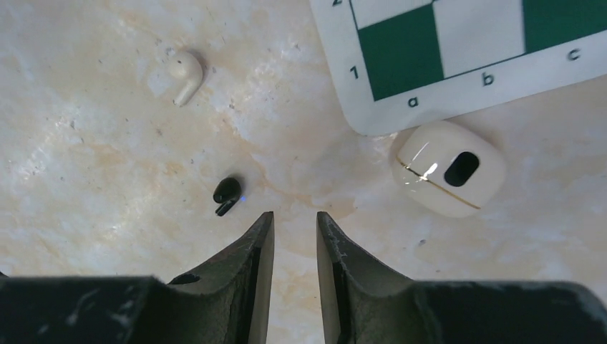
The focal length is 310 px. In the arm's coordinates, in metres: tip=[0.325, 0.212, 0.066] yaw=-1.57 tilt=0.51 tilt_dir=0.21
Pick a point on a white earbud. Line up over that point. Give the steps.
White earbud: pixel (184, 64)
Where the gripper would land: (306, 179)
Gap right in the picture ≈ -0.064 m
Gap up in the picture ≈ 0.068 m
Picture right, in the arm's axes = (cos(yaw), sin(yaw)) = (cos(-1.57), sin(-1.57)) = (0.001, -1.000)
Picture up, in the arm's axes = (-sin(yaw), cos(yaw)) = (1.000, 0.001)
Move = gap right × picture right + gap up × picture up = -0.064 × (0.001, -1.000) + 0.068 × (1.000, 0.001) = (0.068, 0.064) m
Goal = tip + move = (0.325, 0.212) + (0.068, 0.064) = (0.393, 0.276) m
Length of the move = √(0.068² + 0.064²) = 0.093 m
Already lined up (within 0.02 m)? 0.093 ≥ 0.02, so no
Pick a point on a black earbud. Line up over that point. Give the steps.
Black earbud: pixel (228, 191)
Where the gripper would land: (306, 179)
Gap right in the picture ≈ -0.048 m
Gap up in the picture ≈ -0.009 m
Picture right, in the arm's axes = (cos(yaw), sin(yaw)) = (cos(-1.57), sin(-1.57)) = (0.001, -1.000)
Picture up, in the arm's axes = (-sin(yaw), cos(yaw)) = (1.000, 0.001)
Move = gap right × picture right + gap up × picture up = -0.048 × (0.001, -1.000) + (-0.009) × (1.000, 0.001) = (-0.009, 0.048) m
Goal = tip + move = (0.325, 0.212) + (-0.009, 0.048) = (0.316, 0.260) m
Length of the move = √((-0.009)² + 0.048²) = 0.049 m
Already lined up (within 0.02 m)? 0.049 ≥ 0.02, so no
